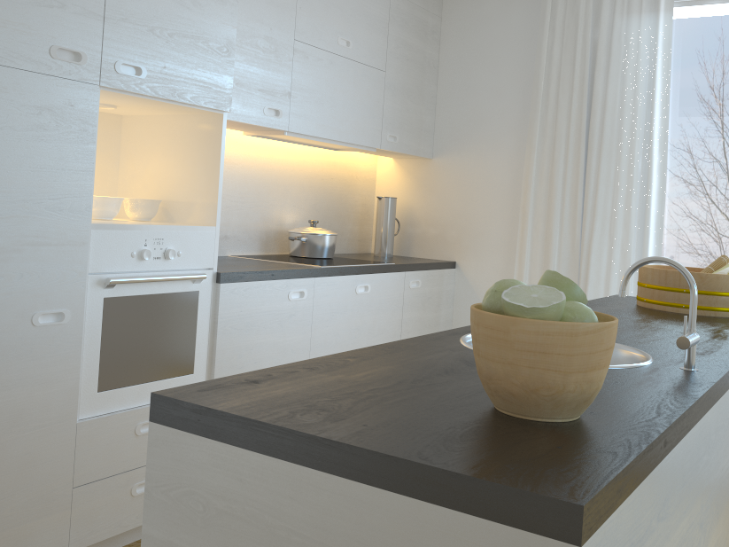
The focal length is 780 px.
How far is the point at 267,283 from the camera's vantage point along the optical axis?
10.4 ft

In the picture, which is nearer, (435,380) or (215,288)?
(435,380)

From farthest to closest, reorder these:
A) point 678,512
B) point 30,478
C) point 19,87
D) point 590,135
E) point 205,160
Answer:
point 590,135
point 205,160
point 30,478
point 19,87
point 678,512

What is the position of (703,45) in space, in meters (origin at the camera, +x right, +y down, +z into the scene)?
(1.73, -1.16, 3.93)

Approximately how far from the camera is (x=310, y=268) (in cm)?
343

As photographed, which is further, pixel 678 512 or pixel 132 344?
pixel 132 344

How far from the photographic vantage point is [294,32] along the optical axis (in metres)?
3.46

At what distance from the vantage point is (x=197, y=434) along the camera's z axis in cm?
105

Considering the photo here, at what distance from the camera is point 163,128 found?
10.0 ft

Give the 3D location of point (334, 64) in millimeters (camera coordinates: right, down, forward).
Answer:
(-147, -1015, 3741)

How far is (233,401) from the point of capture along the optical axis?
1.08 m

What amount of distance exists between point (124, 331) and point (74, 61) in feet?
2.89

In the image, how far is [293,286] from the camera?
3.32 metres

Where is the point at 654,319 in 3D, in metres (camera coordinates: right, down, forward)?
(0.86, 0.14, 2.36)

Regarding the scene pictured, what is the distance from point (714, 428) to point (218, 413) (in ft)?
3.08

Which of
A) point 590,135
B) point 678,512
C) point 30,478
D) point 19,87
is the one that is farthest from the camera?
point 590,135

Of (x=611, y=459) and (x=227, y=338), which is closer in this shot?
(x=611, y=459)

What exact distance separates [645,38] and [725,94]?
49cm

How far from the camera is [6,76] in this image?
2.12 metres

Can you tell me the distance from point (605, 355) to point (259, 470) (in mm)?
478

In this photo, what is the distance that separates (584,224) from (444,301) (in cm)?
92

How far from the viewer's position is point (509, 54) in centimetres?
439

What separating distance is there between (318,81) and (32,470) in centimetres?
211
